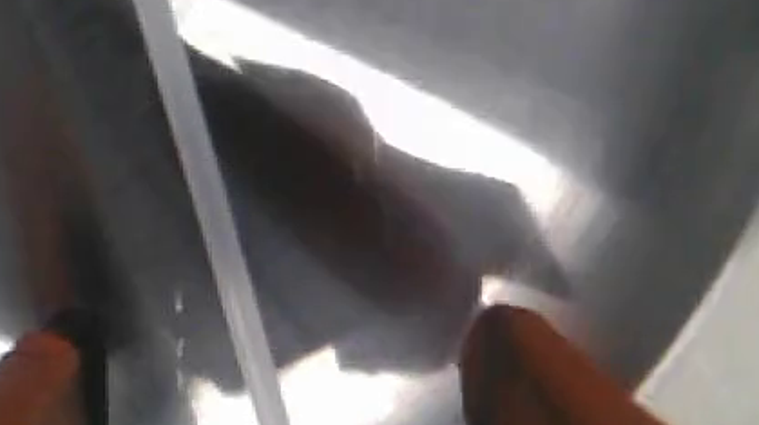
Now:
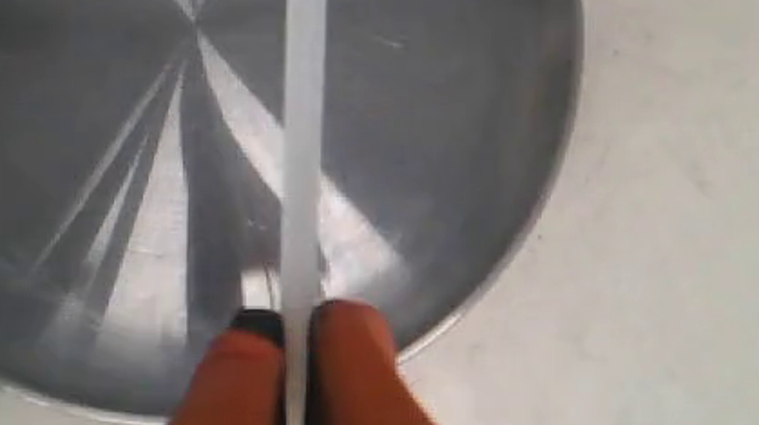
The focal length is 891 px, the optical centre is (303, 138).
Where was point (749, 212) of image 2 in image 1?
out of view
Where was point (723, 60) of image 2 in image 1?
out of view
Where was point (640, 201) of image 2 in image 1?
out of view
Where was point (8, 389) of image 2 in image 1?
out of view
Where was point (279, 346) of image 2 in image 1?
on the gripper
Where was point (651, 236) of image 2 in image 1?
out of view
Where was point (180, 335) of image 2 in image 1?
out of view
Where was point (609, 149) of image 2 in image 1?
out of view
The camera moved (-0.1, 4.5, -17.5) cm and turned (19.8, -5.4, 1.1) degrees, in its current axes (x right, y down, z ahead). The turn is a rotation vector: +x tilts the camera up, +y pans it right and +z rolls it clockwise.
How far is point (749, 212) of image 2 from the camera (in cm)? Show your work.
In image 1: out of view, so can't triangulate
Depth by eye ≈ 31.3 cm
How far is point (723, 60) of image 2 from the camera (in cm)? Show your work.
In image 1: out of view, so can't triangulate
Depth by eye ≈ 32.1 cm
